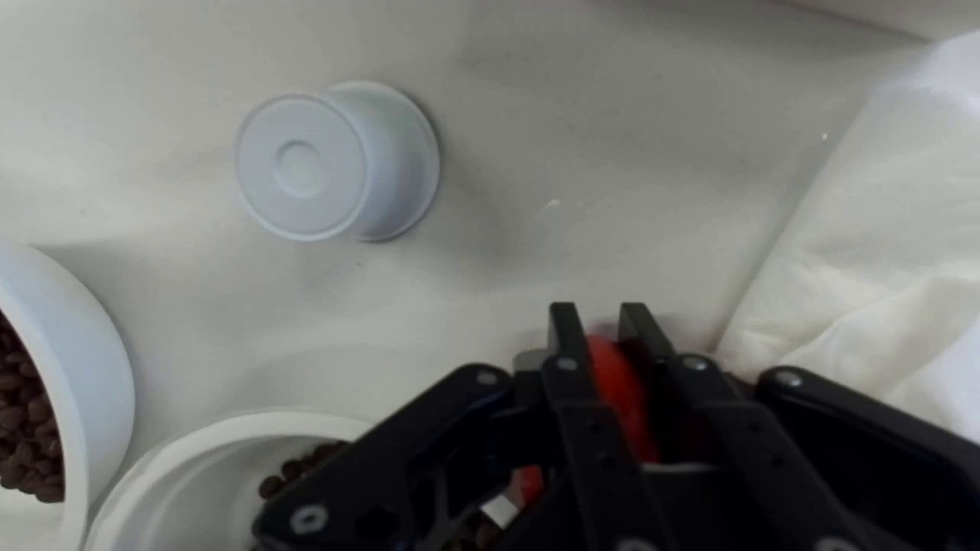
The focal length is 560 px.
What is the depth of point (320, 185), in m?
0.138
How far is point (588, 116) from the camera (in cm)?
16.9
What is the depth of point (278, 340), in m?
0.200
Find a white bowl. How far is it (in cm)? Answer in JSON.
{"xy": [56, 314], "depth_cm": 16.5}
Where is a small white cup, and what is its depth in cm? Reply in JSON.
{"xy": [338, 150], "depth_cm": 13.5}
